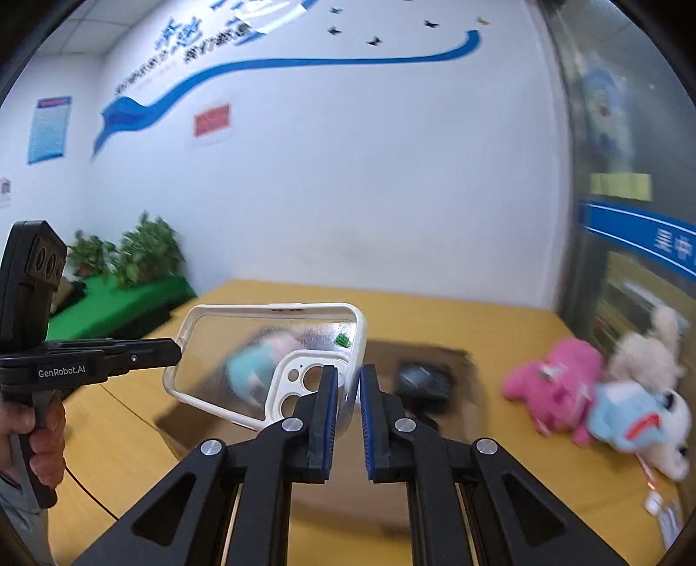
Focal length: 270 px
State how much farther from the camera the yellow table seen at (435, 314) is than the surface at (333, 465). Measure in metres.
0.473

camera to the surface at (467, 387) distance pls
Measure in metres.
0.427

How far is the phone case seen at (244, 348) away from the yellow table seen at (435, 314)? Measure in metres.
0.727

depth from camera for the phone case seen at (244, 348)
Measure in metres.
0.170

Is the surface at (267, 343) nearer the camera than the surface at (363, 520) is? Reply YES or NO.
YES

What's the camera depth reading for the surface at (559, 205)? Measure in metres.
0.676

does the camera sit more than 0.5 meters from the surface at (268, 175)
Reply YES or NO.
YES

